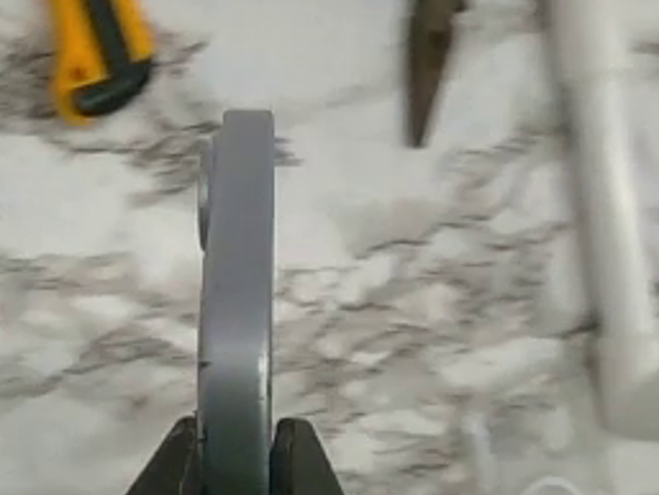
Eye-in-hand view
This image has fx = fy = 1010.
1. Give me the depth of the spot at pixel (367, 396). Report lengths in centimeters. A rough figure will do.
40 cm
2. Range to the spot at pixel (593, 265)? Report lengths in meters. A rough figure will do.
0.48 m
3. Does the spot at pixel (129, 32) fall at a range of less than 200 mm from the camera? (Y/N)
N
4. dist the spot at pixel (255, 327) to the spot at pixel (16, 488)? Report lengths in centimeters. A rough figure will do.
24 cm
